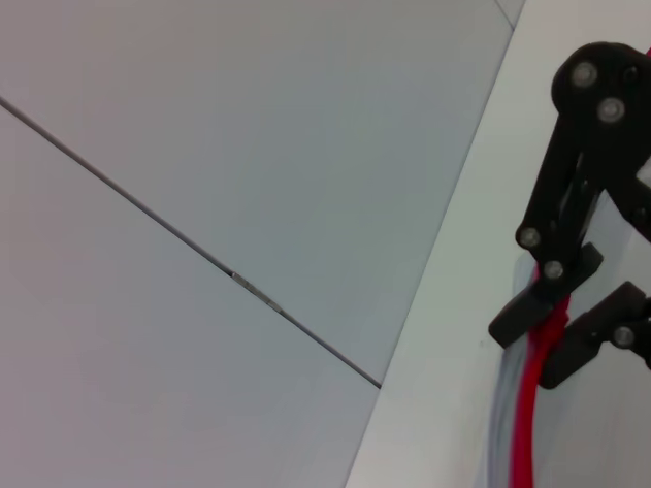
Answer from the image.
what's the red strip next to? it's between the tips of the black gripper.
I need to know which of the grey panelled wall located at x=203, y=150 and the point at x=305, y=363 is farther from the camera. the point at x=305, y=363
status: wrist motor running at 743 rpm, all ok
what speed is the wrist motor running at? the wrist motor is running at 743 rpm.
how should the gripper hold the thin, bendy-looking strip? pinch it gently and don't yank it
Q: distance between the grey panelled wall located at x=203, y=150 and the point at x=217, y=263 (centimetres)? 7.1 cm
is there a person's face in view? no, there isn't one
